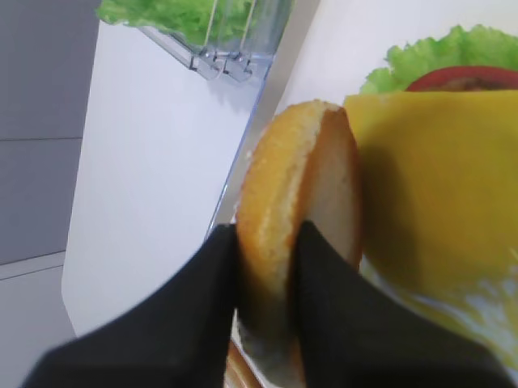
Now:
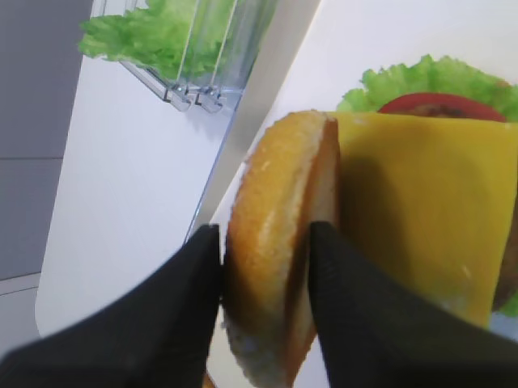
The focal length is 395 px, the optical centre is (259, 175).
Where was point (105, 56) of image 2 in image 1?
[126, 22]
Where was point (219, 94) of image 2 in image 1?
[249, 61]
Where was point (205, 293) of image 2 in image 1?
on the gripper
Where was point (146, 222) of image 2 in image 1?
[169, 201]
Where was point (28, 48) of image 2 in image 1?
[43, 25]
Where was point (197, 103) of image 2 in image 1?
[224, 71]
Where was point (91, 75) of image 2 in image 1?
[108, 50]
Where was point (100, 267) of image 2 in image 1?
[124, 247]
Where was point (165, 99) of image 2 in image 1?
[191, 67]
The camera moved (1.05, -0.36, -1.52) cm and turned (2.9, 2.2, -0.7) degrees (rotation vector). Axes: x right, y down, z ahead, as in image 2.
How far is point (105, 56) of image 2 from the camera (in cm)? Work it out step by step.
Match in image 1: (126, 22)
Lens distortion: small
With the camera's turn undone = (126, 22) rotated by (-2.9, -2.2, 0.7) degrees = (113, 41)
Shift in y = 41 - 56 = -15 px
Pixels from centre = 41 - 175 = -134 px
Depth = (focal length · move down - pixels from centre · move ahead) / shift = (395 · (-0.36) - (-134) · (-1.52)) / (-15) = (-142.2 - 203.68) / (-15) = -345.88 / (-15) = 23.1 cm
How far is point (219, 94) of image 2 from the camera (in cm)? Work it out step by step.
Match in image 1: (249, 61)
Lens distortion: small
With the camera's turn undone = (249, 61) rotated by (-2.9, -2.2, 0.7) degrees = (235, 82)
Shift in x = 235 - 219 = 16 px
Pixels from centre = 235 - 259 = -24 px
Depth = (focal length · move right - pixels from centre · move ahead) / shift = (395 · 1.05 - (-24) · (-1.52)) / 16 = (414.75 - 36.48) / 16 = 378.27 / 16 = 23.6 cm
